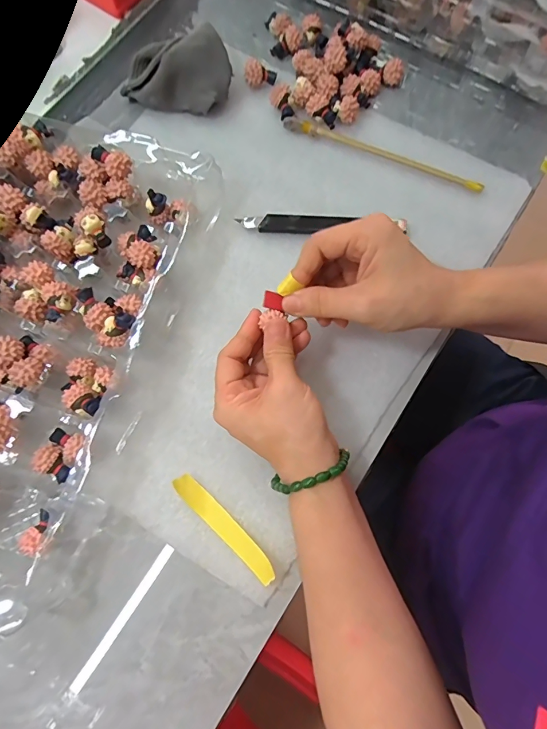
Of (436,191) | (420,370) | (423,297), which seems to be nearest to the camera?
(423,297)

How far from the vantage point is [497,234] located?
349 mm

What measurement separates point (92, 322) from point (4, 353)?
0.197ft

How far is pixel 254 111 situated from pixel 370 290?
251 mm

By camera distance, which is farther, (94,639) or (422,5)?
(422,5)

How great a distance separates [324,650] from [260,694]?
56.7cm

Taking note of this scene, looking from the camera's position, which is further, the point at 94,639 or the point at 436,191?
the point at 436,191

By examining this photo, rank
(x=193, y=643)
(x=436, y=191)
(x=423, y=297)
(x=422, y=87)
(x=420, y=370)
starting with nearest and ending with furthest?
(x=423, y=297) < (x=193, y=643) < (x=420, y=370) < (x=436, y=191) < (x=422, y=87)

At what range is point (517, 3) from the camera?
333 millimetres

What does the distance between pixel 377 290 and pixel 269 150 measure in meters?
0.212

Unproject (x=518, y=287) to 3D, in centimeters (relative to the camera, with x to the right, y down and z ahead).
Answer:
(15.9, -5.0, 26.5)

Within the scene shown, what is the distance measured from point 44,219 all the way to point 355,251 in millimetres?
232

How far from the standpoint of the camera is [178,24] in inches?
16.79

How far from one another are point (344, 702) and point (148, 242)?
1.063ft

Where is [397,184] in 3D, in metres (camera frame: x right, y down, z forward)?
(0.110, -0.160, 0.363)

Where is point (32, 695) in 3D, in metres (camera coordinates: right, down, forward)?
(-0.158, 0.217, 0.267)

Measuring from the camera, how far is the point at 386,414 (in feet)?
1.020

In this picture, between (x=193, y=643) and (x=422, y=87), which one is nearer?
(x=193, y=643)

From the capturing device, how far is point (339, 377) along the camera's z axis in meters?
0.318

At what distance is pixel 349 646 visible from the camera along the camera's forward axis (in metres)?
0.230

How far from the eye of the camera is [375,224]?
0.810 ft

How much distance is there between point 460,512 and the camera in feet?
1.040

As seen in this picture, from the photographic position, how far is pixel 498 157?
373 millimetres
